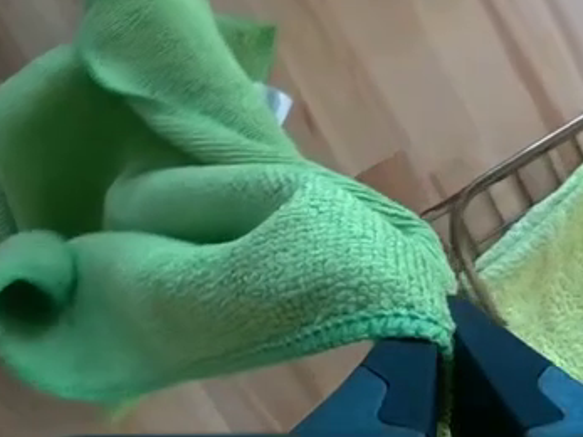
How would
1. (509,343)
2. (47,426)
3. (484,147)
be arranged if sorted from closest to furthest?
(509,343) < (47,426) < (484,147)

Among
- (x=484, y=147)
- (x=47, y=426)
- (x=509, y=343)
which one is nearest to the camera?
(x=509, y=343)

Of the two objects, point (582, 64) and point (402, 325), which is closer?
point (402, 325)

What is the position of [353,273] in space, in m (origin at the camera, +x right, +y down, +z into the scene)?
(0.011, 0.009, 0.094)

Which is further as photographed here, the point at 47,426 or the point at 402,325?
the point at 47,426

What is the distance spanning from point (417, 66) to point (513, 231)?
121 mm

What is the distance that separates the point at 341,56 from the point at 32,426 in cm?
25.9

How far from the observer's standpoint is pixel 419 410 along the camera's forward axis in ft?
0.198

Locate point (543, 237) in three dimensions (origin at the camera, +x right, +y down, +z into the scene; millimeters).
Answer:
(161, 12, 327)

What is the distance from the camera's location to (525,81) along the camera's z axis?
0.342m

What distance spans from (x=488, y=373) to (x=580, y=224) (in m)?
0.304

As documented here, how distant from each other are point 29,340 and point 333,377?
0.631 feet

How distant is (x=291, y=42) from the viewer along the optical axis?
32.2cm

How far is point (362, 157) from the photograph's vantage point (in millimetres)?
326

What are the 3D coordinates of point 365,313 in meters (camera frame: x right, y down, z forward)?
(0.013, 0.016, 0.090)

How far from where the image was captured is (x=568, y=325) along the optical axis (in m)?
0.329

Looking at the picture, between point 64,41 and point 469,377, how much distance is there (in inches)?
11.53

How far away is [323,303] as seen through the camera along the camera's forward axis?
0.096m

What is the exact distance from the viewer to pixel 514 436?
0.188ft

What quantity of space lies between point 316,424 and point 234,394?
26.7 centimetres

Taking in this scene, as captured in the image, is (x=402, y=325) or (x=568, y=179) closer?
(x=402, y=325)

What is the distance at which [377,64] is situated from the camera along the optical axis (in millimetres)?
329

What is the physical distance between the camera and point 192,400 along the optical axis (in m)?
0.310
